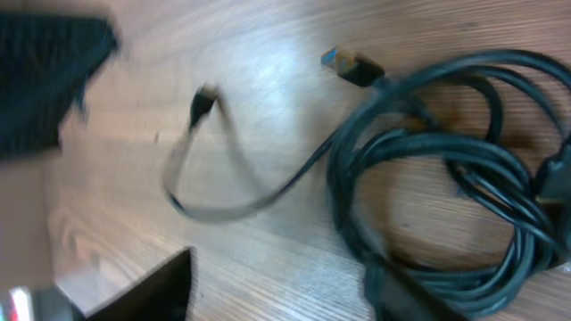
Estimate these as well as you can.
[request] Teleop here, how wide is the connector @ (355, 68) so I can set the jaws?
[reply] 0.8in
